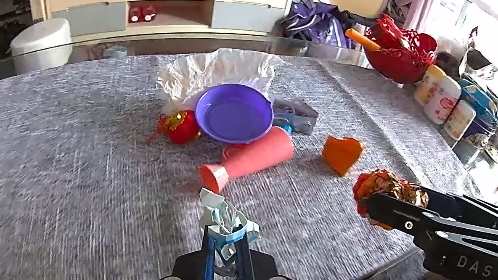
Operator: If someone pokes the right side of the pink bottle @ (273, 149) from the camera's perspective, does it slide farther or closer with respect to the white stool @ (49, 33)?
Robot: closer
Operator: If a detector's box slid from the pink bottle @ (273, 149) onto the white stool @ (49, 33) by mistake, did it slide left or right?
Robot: left
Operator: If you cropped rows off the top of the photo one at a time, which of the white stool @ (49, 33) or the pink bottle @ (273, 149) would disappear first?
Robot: the white stool
